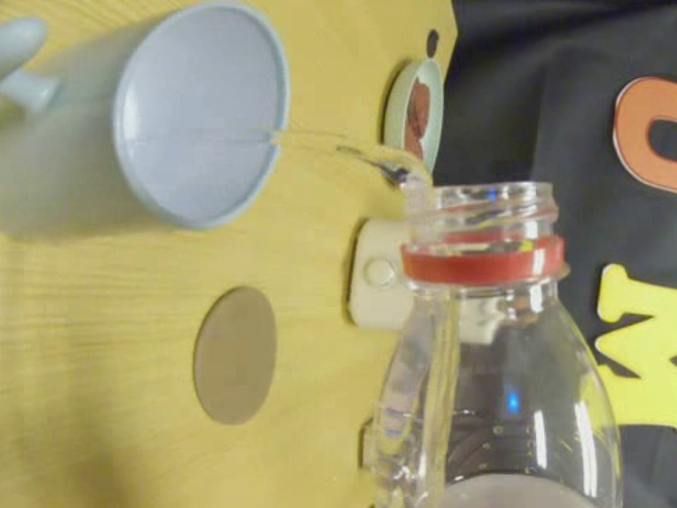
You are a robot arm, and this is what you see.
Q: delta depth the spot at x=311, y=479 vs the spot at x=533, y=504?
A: 33.4 cm
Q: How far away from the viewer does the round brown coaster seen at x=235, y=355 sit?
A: 32.0 cm
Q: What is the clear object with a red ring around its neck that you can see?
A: A bottle
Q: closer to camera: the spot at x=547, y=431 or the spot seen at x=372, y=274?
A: The spot at x=547, y=431
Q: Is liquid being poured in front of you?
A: Yes
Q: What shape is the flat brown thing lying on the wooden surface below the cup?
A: Round
